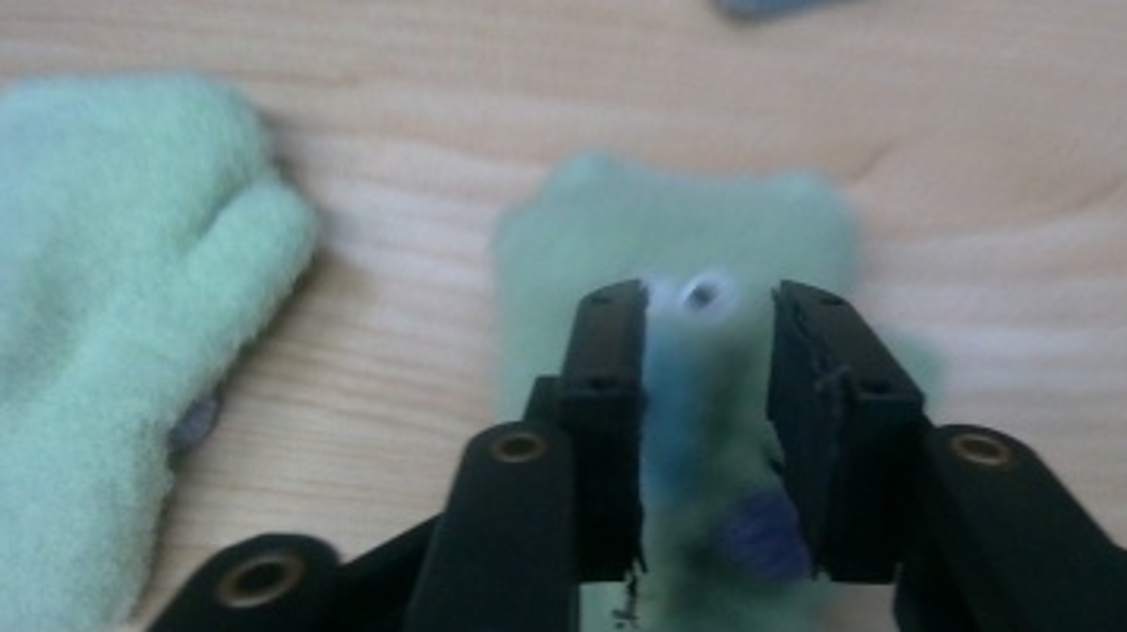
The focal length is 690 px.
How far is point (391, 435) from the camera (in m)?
0.14
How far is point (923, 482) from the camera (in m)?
0.07
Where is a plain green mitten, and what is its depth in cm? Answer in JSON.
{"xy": [143, 224], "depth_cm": 13.3}
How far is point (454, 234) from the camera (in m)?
0.16
